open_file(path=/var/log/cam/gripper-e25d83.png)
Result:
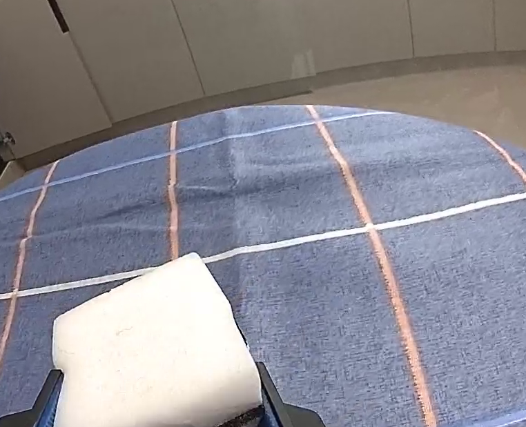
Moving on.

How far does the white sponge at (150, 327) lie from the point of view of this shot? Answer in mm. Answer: 107mm
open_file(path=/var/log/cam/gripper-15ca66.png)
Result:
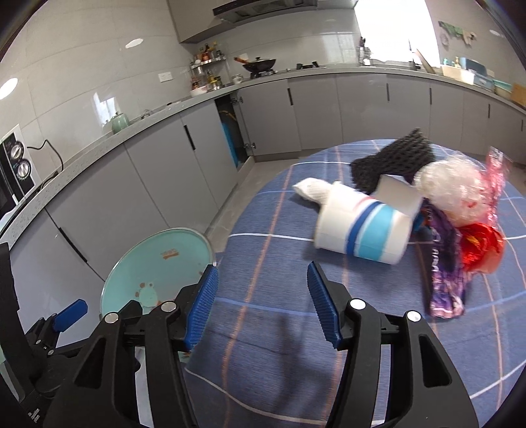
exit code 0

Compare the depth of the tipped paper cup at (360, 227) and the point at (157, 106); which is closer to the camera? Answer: the tipped paper cup at (360, 227)
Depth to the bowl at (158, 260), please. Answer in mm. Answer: 364mm
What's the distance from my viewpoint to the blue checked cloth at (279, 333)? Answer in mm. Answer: 148mm
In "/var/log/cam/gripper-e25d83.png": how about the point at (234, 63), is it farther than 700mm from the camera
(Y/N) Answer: Y
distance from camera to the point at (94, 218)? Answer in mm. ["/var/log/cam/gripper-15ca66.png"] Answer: 525mm
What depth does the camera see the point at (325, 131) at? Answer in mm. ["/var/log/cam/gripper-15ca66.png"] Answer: 1573mm
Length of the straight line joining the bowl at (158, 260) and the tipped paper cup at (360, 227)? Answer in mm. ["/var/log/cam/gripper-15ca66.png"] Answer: 362mm
